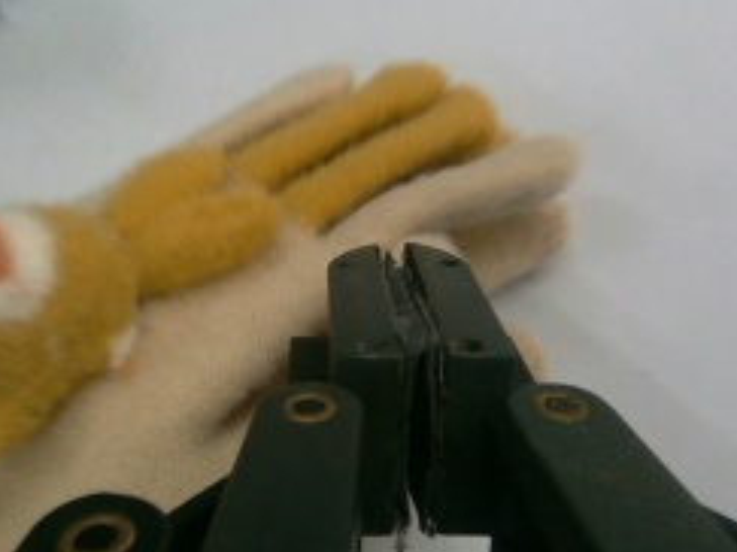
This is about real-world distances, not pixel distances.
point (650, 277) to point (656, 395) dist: 30 mm
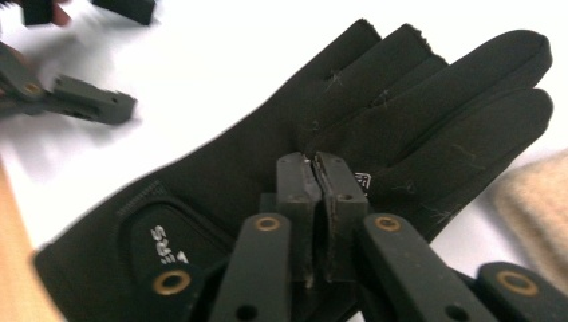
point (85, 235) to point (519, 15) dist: 266 mm
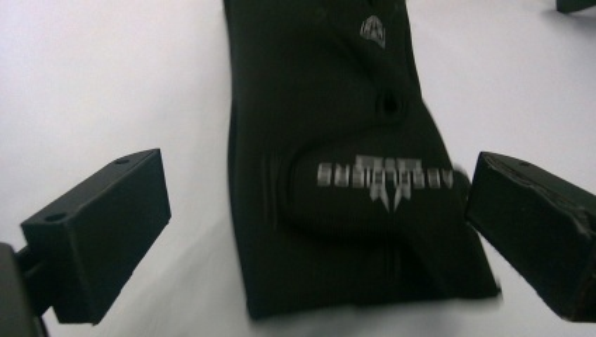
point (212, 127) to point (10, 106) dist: 98 mm
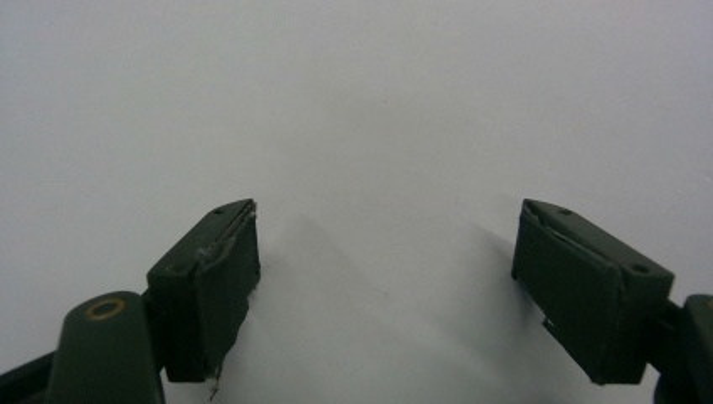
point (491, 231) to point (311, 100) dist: 79 mm
